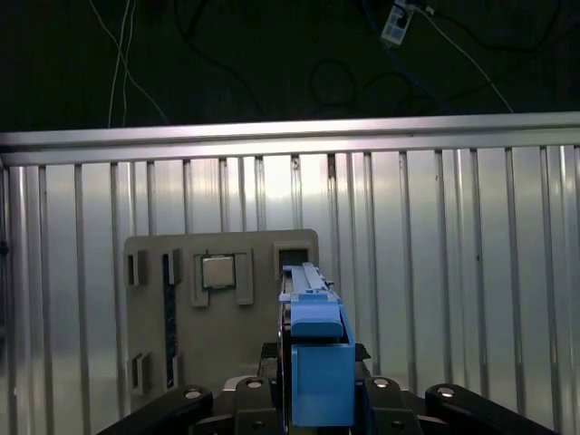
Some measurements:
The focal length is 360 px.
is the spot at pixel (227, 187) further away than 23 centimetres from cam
yes

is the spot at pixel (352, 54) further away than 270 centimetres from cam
no

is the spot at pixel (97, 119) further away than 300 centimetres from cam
no

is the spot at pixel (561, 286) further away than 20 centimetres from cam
yes

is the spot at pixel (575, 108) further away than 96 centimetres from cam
yes

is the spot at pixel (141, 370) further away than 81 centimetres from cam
no

